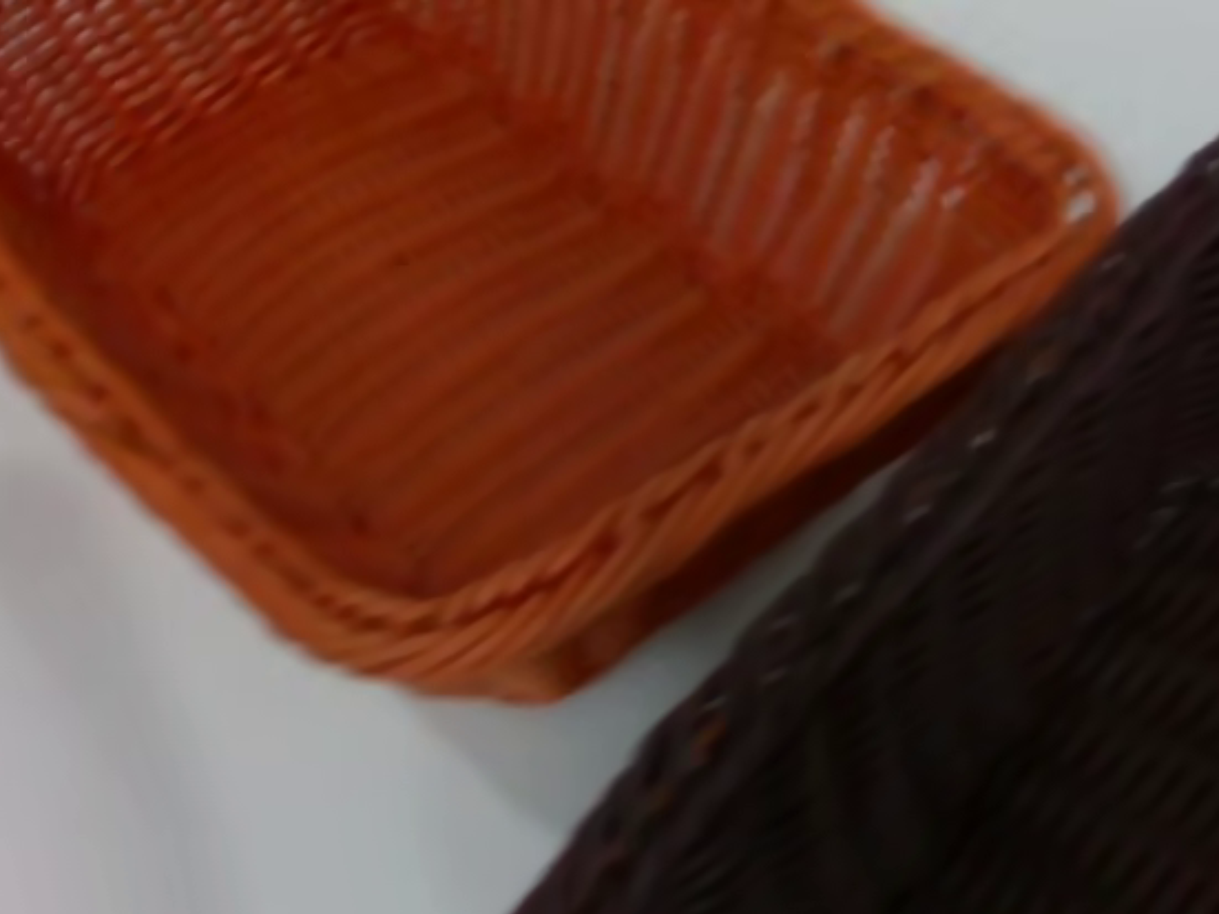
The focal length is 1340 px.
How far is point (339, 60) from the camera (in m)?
0.418
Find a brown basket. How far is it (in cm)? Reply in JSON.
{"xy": [1016, 729], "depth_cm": 27.0}
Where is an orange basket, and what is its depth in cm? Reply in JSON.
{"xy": [487, 286], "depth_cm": 36.5}
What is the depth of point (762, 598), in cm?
32.4
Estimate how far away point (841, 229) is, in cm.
33.1
